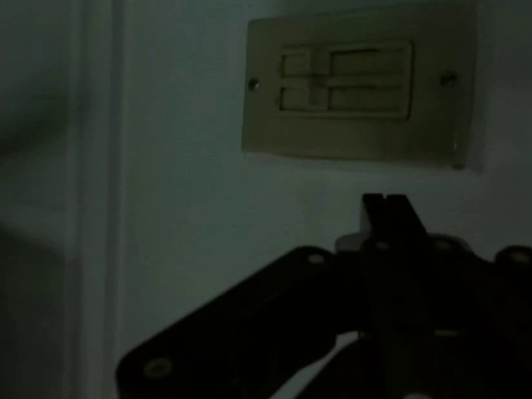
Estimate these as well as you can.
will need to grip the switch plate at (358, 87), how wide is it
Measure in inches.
2.6 inches, roughly.
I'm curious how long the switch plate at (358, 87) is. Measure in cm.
around 10.9 centimetres
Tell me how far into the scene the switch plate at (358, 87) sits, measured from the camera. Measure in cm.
Somewhere near 21.2 centimetres.
